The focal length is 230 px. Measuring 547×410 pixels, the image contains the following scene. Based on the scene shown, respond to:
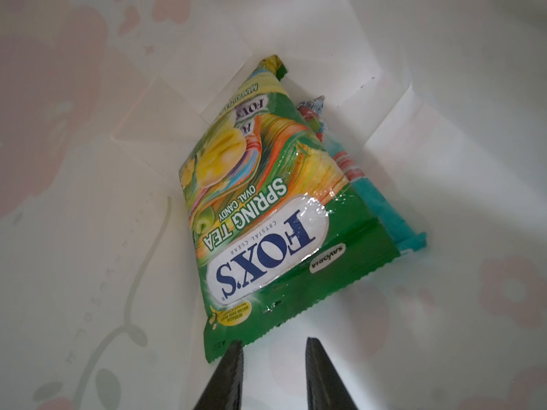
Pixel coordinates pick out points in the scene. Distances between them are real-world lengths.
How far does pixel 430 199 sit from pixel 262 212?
4.26 inches

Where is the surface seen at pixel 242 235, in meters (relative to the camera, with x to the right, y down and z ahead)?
(-0.019, 0.018, 0.141)

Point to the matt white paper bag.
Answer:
(63, 283)

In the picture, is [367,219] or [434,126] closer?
[367,219]

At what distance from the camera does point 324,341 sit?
0.162 m

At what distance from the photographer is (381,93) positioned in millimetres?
176

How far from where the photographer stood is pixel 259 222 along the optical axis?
0.137 m

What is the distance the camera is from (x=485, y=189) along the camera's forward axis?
134mm

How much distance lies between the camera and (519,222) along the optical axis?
124 millimetres

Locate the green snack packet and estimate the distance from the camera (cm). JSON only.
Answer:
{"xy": [265, 220], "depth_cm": 13.6}

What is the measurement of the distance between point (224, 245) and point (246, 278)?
0.082 ft

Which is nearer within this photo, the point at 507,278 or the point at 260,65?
the point at 507,278

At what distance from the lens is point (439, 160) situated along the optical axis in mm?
149

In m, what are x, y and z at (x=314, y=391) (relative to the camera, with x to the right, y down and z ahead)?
(0.013, 0.055, 0.069)

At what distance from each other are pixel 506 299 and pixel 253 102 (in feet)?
0.609

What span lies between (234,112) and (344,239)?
0.115 m

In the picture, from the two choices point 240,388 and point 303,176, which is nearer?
point 240,388

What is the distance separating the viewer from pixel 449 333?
0.130 m

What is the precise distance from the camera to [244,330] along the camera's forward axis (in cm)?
13.4
